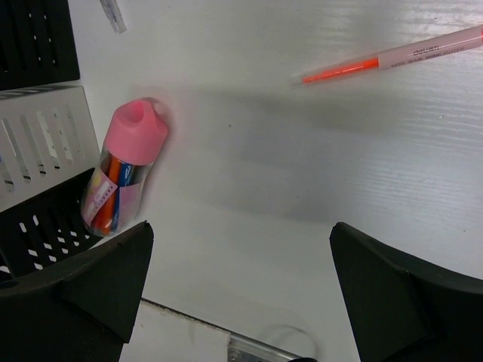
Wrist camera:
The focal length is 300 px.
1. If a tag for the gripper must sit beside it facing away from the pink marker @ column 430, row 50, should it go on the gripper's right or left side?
Left.
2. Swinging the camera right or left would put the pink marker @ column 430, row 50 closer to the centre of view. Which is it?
Right.
